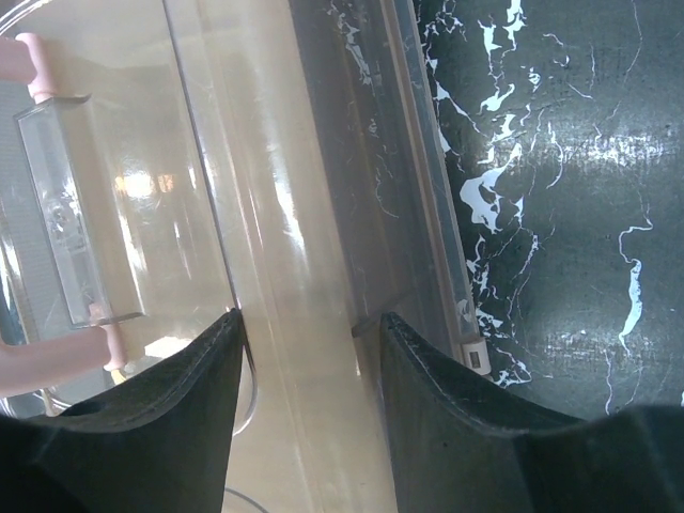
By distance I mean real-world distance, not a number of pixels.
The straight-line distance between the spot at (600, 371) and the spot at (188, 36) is 30.5 cm.
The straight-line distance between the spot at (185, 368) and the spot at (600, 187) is 28.0 cm.
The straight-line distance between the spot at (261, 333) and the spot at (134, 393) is 6.9 cm.
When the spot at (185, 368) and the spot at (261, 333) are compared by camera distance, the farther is the spot at (261, 333).
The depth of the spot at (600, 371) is 30.6 cm.
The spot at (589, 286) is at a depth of 30.0 cm.
